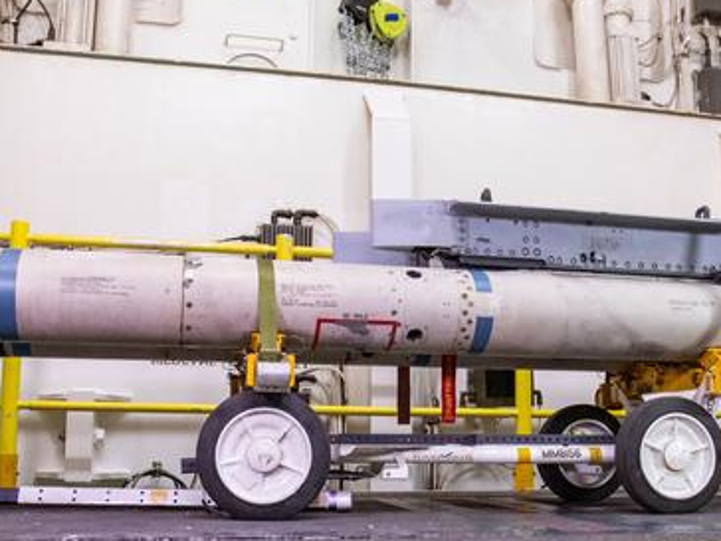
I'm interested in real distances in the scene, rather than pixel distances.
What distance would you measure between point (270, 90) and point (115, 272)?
8.38 feet

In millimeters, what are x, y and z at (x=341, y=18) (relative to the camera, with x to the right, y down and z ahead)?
(-147, -1932, 6120)

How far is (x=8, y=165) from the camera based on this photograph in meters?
4.44

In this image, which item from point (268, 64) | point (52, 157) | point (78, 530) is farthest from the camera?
point (268, 64)

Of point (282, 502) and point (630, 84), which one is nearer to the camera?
point (282, 502)

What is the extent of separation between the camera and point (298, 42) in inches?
230

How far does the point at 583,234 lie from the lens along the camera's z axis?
3009mm

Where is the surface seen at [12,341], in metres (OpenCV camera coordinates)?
(-1.24, 0.26, 2.67)

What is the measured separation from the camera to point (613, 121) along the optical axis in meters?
5.31

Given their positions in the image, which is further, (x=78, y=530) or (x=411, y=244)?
(x=411, y=244)

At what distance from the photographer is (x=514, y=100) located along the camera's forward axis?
5.18 m

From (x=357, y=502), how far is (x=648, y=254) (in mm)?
1577

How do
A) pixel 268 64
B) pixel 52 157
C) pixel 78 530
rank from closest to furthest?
1. pixel 78 530
2. pixel 52 157
3. pixel 268 64

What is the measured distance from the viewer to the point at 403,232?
2.88 metres

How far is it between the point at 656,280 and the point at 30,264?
237 cm

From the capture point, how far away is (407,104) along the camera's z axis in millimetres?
4978

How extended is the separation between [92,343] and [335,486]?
1131mm

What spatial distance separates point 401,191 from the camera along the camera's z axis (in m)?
4.66

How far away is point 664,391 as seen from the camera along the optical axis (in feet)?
10.5

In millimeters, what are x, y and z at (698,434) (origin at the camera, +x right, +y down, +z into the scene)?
(1230, 608, 2689)

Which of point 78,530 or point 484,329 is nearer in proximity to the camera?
point 78,530

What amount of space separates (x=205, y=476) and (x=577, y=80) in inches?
201

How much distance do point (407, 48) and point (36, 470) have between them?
13.9 ft
